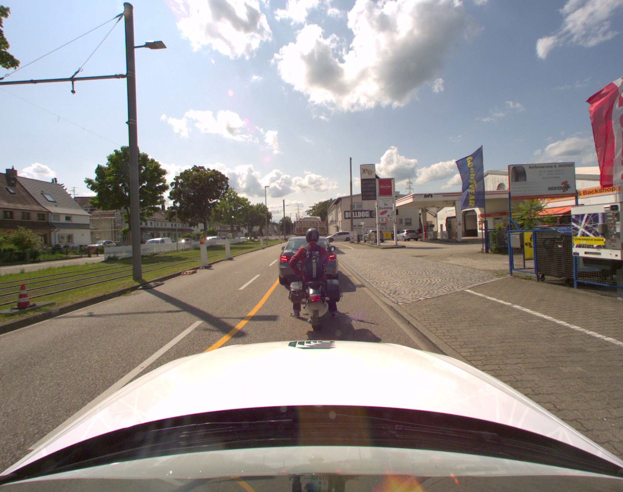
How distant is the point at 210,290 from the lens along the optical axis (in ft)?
26.6

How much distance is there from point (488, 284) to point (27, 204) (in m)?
48.1

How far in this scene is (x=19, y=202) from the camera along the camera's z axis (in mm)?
33247

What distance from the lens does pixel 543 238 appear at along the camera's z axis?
722 centimetres

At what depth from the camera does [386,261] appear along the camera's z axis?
1370 centimetres

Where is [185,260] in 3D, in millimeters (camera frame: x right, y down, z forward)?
(-9063, 990, 20308)

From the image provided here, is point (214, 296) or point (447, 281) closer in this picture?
point (214, 296)

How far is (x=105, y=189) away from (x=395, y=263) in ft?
75.1

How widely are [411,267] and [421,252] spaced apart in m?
7.52

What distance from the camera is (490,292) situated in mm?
6435

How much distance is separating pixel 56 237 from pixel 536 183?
4933 cm

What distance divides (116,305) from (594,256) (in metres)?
10.4

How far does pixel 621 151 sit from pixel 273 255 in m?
17.7

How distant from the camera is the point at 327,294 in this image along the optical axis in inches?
180

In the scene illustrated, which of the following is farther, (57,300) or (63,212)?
(63,212)

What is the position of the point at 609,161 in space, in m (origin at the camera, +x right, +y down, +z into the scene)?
(9.26, -2.61, 8.84)

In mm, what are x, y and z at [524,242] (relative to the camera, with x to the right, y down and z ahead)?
(6133, -103, 8288)

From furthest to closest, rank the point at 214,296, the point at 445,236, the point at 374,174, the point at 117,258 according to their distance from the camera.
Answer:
the point at 445,236 → the point at 374,174 → the point at 117,258 → the point at 214,296

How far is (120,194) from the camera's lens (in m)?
22.4

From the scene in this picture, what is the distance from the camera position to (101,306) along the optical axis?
275 inches

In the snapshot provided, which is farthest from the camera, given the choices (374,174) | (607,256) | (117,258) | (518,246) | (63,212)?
(63,212)

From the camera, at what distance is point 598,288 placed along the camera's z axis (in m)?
6.80

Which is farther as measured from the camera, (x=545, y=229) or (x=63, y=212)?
(x=63, y=212)
